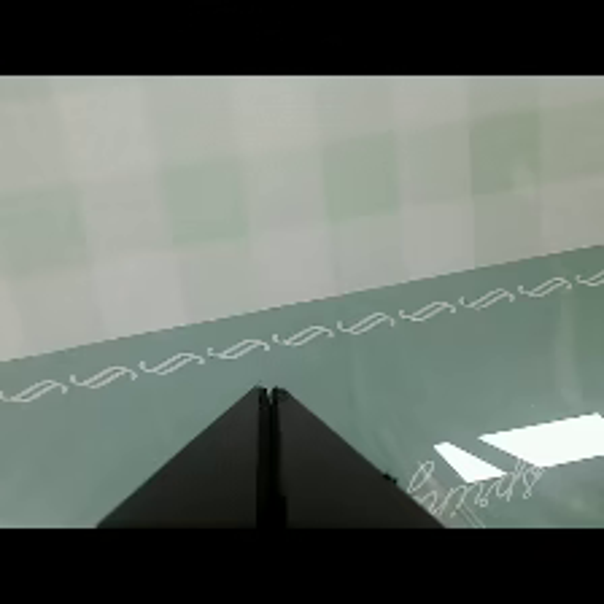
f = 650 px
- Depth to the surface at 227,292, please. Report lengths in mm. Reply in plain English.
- Looks like 329 mm.
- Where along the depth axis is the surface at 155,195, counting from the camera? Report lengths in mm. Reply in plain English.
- 309 mm, roughly.
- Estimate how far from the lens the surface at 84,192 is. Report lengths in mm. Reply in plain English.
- Roughly 303 mm.
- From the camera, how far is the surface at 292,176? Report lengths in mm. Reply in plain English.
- The surface at 292,176 sits about 319 mm away.
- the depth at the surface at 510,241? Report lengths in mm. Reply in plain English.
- Estimated at 351 mm.
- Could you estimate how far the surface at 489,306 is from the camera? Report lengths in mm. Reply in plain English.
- I'd estimate 360 mm.
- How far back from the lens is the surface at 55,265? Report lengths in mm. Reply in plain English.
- 309 mm, roughly.
